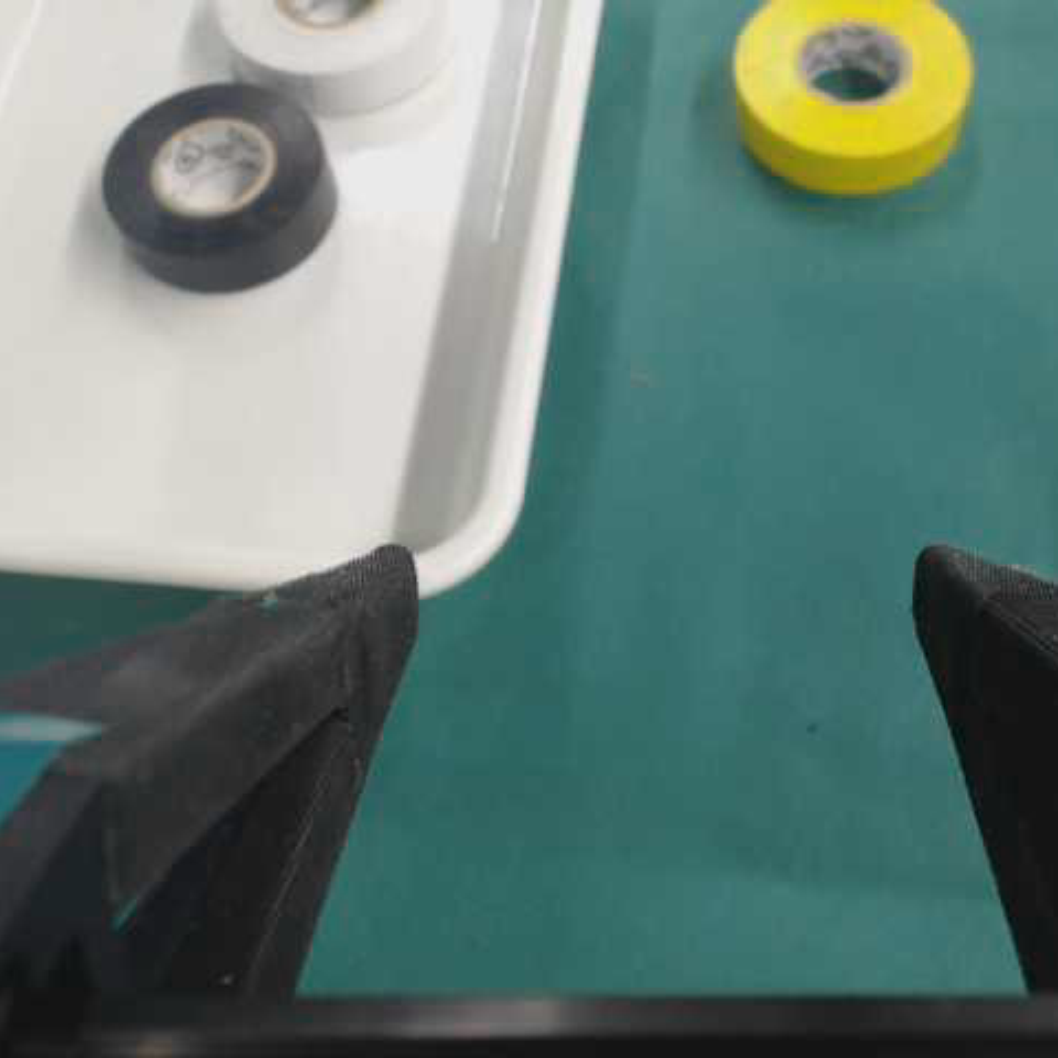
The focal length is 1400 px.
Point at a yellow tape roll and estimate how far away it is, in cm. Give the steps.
Location: (854, 87)
Opposite edges: (739, 98), (968, 98)
Size in pixels = 968 − 739 = 229 px
Real size ≈ 7.1 cm
Distance = focal length × real size / size in pixels = 1400 × 7.1 / 229 = 43.4 cm
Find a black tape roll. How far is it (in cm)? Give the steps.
Location: (217, 181)
Opposite edges: (126, 235), (319, 139)
Size in pixels = √((319 − 126)² + (235 − 139)²) = 216 px
Real size ≈ 6.4 cm
Distance = focal length × real size / size in pixels = 1400 × 6.4 / 216 = 41.5 cm
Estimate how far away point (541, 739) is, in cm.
36.7
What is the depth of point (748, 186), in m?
0.446
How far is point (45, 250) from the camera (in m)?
0.436
